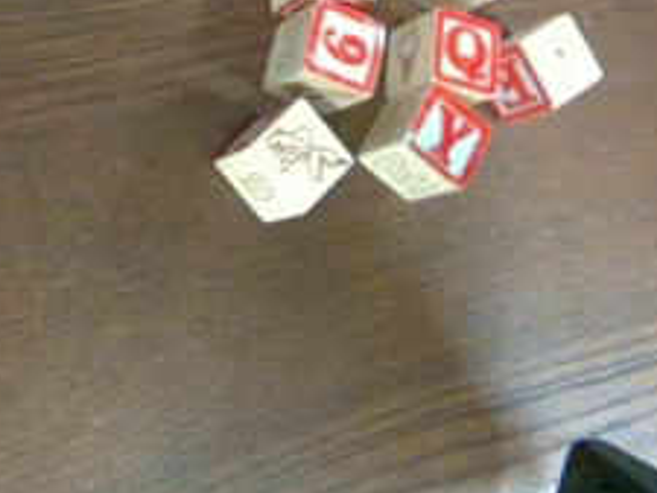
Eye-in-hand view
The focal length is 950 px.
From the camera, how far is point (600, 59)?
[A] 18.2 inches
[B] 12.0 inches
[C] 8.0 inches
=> A
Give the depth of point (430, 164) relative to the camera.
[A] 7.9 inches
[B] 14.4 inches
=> B
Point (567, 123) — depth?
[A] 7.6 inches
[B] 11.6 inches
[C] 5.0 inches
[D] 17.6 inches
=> D
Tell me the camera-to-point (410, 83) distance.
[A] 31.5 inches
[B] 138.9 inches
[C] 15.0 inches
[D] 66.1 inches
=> C
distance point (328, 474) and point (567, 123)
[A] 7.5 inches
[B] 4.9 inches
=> A
